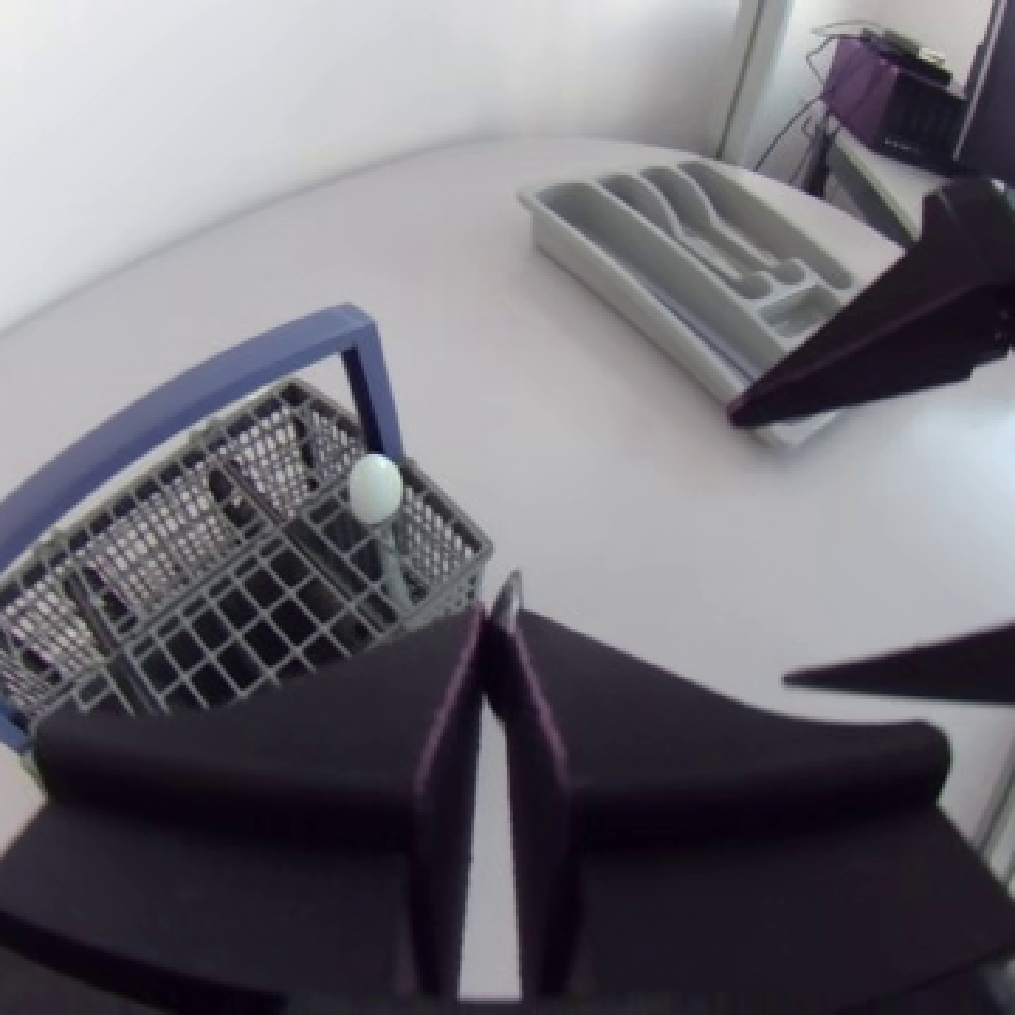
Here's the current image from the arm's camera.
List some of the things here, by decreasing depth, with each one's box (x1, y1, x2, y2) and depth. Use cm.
- gray cutlery tray: [519, 161, 863, 448], 56.0 cm
- white spoon: [347, 454, 412, 612], 25.7 cm

